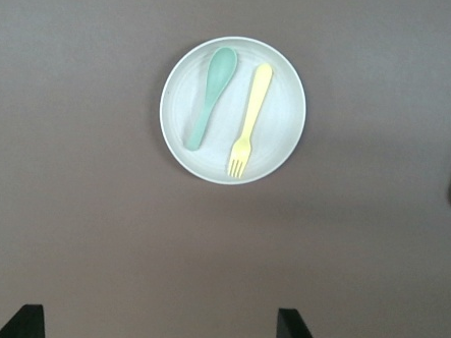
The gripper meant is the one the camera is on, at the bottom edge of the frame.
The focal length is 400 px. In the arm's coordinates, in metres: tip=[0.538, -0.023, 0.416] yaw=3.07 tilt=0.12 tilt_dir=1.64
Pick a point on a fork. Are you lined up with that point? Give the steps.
Fork: pixel (240, 152)
Where the gripper would land: (174, 165)
Gap right in the picture ~ 0.095 m
Gap up in the picture ~ 0.019 m
Picture right, in the arm's axes = (cos(yaw), sin(yaw)) = (cos(3.07), sin(3.07)) = (-0.997, 0.072)
Picture up, in the arm's axes = (-sin(yaw), cos(yaw)) = (-0.072, -0.997)
Move = gap right * picture right + gap up * picture up = 0.095 * (-0.997, 0.072) + 0.019 * (-0.072, -0.997) = (-0.096, -0.012) m
New position = tip + move = (0.538, -0.023) + (-0.096, -0.012) = (0.442, -0.035) m
Distance to move = sqrt((-0.096)**2 + (-0.012)**2) = 0.097 m
Lined up (within 0.02 m)? 0.097 >= 0.02, so no
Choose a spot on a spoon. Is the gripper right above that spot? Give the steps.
Spoon: pixel (222, 64)
Where the gripper would land: (174, 165)
Gap right in the picture ~ 0.068 m
Gap up in the picture ~ 0.139 m
Picture right, in the arm's axes = (cos(yaw), sin(yaw)) = (cos(3.07), sin(3.07)) = (-0.997, 0.072)
Picture up, in the arm's axes = (-sin(yaw), cos(yaw)) = (-0.072, -0.997)
Move = gap right * picture right + gap up * picture up = 0.068 * (-0.997, 0.072) + 0.139 * (-0.072, -0.997) = (-0.078, -0.134) m
New position = tip + move = (0.538, -0.023) + (-0.078, -0.134) = (0.460, -0.157) m
Distance to move = sqrt((-0.078)**2 + (-0.134)**2) = 0.155 m
Lined up (within 0.02 m)? 0.155 >= 0.02, so no
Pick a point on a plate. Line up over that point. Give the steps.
Plate: pixel (281, 118)
Where the gripper would land: (174, 165)
Gap right in the picture ~ 0.154 m
Gap up in the picture ~ 0.065 m
Picture right, in the arm's axes = (cos(yaw), sin(yaw)) = (cos(3.07), sin(3.07)) = (-0.997, 0.072)
Picture up, in the arm's axes = (-sin(yaw), cos(yaw)) = (-0.072, -0.997)
Move = gap right * picture right + gap up * picture up = 0.154 * (-0.997, 0.072) + 0.065 * (-0.072, -0.997) = (-0.158, -0.054) m
New position = tip + move = (0.538, -0.023) + (-0.158, -0.054) = (0.380, -0.077) m
Distance to move = sqrt((-0.158)**2 + (-0.054)**2) = 0.167 m
Lined up before the move (within 0.02 m)? 0.167 >= 0.02, so no
